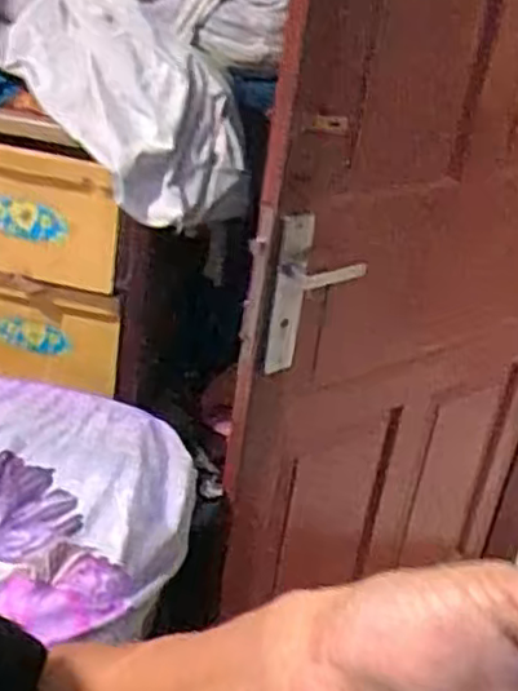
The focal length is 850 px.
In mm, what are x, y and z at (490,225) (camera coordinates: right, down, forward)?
(356, -185, 1301)

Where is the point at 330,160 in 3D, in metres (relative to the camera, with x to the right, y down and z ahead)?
(0.091, -0.237, 1.083)

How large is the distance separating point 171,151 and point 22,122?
231mm

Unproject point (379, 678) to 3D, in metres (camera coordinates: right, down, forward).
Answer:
(0.037, 0.104, 0.268)

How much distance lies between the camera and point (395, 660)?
0.266 metres

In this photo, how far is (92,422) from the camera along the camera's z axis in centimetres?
119.9

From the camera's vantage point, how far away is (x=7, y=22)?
1227 millimetres

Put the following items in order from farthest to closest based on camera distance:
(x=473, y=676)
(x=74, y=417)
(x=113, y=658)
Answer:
(x=74, y=417)
(x=113, y=658)
(x=473, y=676)

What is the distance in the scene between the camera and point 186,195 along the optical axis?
3.914 ft

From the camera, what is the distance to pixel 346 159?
42.36 inches

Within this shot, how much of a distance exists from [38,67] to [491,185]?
0.674m

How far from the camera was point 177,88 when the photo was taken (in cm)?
116.4

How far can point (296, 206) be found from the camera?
115.1 cm

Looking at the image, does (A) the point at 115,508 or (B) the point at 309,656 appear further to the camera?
(A) the point at 115,508

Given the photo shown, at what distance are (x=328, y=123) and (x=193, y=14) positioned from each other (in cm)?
33.8

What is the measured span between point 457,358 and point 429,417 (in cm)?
11.4

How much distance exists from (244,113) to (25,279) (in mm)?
419

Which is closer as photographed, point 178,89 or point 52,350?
point 178,89

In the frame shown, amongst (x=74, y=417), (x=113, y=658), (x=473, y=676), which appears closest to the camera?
(x=473, y=676)

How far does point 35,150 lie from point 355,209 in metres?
0.450

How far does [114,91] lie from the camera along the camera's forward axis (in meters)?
1.198

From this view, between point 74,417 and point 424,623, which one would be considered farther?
point 74,417

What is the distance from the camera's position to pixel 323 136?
1.059 meters
